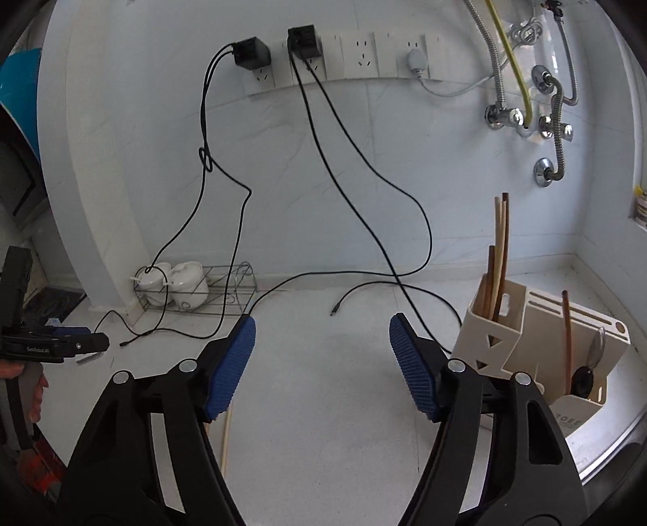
### Camera-to-surface at (x=339, y=426) range?
1. 12.8 centimetres
2. 52.7 centimetres
3. 26.0 centimetres
3

### Find the difference in distance from the camera, the surface at (x=445, y=136) versus the surface at (x=246, y=338).
1. 12.8 centimetres
2. 25.6 centimetres
2

### How far does the camera sit from the surface at (x=356, y=260)?
1. 50.1 centimetres
2. 72.5 centimetres
1

### The surface at (x=433, y=383) and the surface at (x=447, y=309): which of them is farther from the lens?
1. the surface at (x=433, y=383)
2. the surface at (x=447, y=309)
2

### What's the distance from my viewpoint to the surface at (x=293, y=427)?
1. 50.0 centimetres
2. 13.9 centimetres
3. 26.4 centimetres
4. 94.8 centimetres
3

